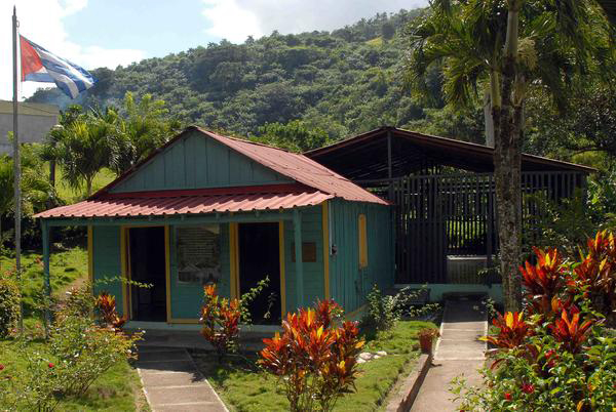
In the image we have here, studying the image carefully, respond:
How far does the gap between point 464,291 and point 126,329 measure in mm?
7675

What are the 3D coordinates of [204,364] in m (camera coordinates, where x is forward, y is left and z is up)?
(9.71, 1.50, -2.30)

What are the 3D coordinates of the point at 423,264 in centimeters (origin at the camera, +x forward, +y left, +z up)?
(1605, -277, -142)

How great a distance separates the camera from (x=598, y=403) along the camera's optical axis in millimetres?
4578

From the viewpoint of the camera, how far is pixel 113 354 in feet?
25.0

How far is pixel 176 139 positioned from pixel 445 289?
7.32 metres

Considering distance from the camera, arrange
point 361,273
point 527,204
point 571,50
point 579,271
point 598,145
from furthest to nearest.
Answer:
1. point 598,145
2. point 527,204
3. point 361,273
4. point 571,50
5. point 579,271

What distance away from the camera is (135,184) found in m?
12.7

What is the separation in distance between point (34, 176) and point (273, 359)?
11207 mm

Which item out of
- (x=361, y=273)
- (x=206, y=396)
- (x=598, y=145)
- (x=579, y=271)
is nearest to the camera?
(x=579, y=271)

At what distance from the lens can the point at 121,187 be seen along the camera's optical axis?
1275cm

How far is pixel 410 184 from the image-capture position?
1612 cm

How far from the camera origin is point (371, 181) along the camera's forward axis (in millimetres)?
16359

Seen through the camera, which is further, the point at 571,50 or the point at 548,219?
the point at 548,219

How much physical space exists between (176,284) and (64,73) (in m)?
4.42

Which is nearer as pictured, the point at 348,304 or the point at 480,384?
the point at 480,384

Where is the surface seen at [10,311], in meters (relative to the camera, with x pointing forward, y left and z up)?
(11.30, 5.02, -1.78)

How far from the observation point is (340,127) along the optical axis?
6581cm

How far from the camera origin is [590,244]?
6418mm

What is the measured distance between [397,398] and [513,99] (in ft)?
17.1

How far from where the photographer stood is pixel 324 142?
153ft

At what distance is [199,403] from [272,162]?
17.4 feet

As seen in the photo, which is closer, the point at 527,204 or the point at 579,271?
the point at 579,271
